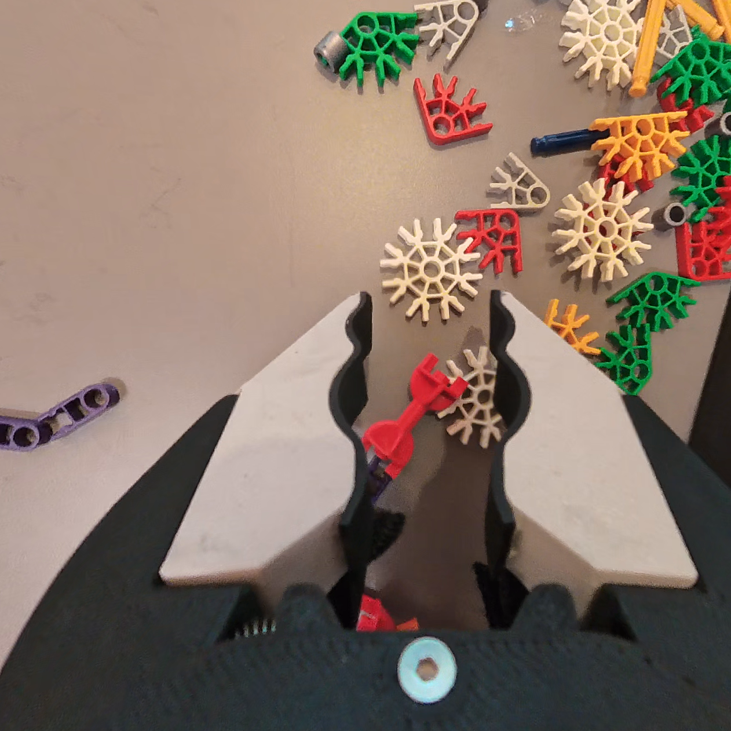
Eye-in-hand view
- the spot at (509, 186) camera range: 17 cm
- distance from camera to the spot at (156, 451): 18 cm
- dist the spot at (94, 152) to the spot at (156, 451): 11 cm
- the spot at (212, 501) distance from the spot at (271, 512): 1 cm
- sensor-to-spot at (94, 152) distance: 17 cm
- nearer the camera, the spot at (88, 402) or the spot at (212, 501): the spot at (212, 501)
